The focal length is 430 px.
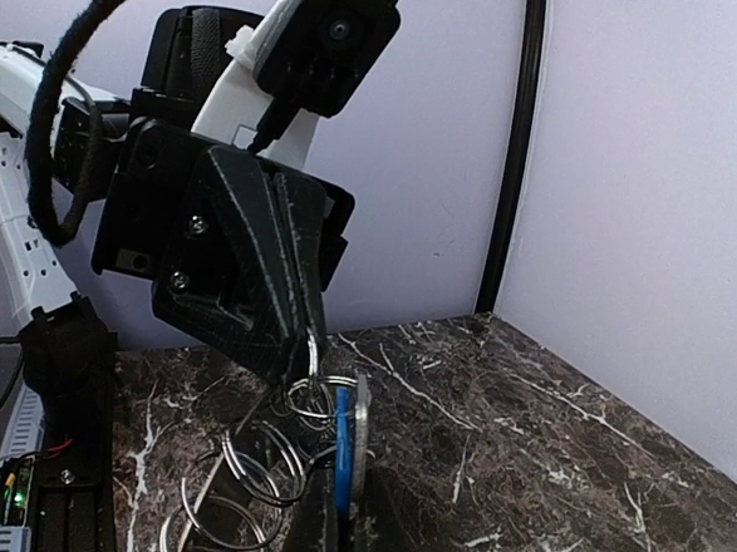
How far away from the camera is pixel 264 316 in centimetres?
10.4

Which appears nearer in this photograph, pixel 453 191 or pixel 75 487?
pixel 75 487

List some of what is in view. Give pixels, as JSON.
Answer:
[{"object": "blue key", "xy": [345, 444]}]

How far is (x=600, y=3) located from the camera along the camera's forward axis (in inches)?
23.25

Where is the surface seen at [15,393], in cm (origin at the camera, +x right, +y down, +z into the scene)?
(-43.4, 14.9, 39.4)

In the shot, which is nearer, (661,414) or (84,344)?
(84,344)

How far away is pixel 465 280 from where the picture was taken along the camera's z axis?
2.921 ft

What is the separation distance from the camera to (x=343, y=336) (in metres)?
0.695

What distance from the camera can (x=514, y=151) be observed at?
2.647ft

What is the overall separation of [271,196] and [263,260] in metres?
0.033

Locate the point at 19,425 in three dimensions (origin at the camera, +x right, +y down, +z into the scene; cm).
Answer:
(-38.7, 17.1, 35.0)

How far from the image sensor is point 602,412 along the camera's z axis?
56.5 centimetres

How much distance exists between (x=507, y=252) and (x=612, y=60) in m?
0.441

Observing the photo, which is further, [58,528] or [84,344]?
[84,344]

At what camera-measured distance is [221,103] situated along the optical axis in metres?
0.153

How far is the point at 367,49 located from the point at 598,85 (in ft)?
2.274

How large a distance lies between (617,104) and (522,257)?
0.356 meters

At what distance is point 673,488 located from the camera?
40.8cm
